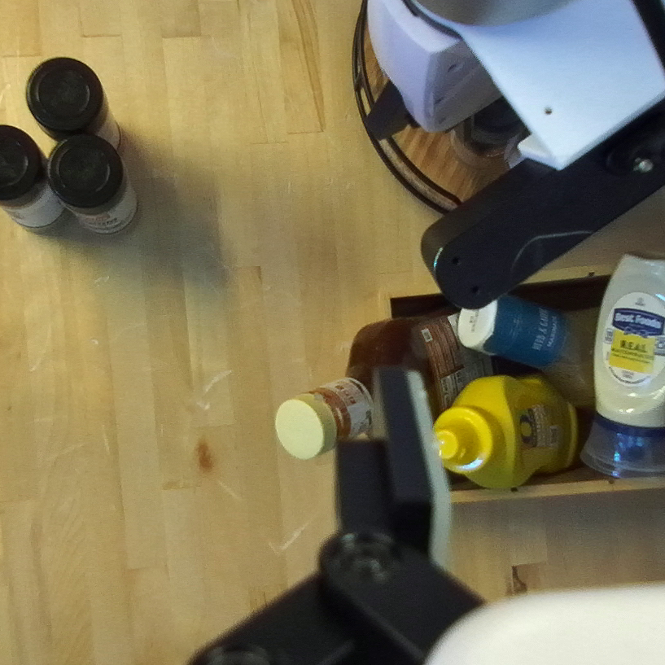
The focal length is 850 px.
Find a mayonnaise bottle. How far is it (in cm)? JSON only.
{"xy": [652, 304], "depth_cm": 50.9}
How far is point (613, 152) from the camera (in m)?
0.32
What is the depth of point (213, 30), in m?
0.62
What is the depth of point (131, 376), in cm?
61.3
